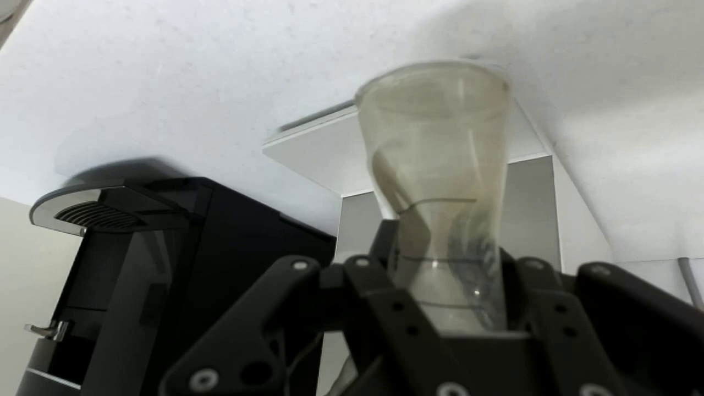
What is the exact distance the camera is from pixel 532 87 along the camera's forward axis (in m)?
0.24

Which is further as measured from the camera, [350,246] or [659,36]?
[350,246]

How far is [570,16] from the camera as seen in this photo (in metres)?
0.19

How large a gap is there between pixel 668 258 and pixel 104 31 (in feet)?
2.00

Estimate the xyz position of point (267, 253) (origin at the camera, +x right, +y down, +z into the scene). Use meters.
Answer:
(-0.101, 0.063, 0.475)

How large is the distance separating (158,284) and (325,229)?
0.22 meters

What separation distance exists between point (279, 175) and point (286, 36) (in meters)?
0.19

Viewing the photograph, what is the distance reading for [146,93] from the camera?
29.2 centimetres

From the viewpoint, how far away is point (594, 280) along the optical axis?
120mm

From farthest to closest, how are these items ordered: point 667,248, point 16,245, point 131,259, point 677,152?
point 16,245 > point 667,248 > point 131,259 > point 677,152

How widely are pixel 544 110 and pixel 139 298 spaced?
38.2cm

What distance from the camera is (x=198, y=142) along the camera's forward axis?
355 mm

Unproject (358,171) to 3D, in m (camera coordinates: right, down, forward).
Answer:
(0.004, -0.023, 0.321)

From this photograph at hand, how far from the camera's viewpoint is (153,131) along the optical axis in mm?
346

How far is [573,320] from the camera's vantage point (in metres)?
0.09

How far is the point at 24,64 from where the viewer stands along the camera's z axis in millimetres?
276

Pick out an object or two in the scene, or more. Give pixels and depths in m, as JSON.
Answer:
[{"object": "black machine", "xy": [236, 286], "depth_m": 0.434}]

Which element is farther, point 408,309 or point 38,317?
point 38,317
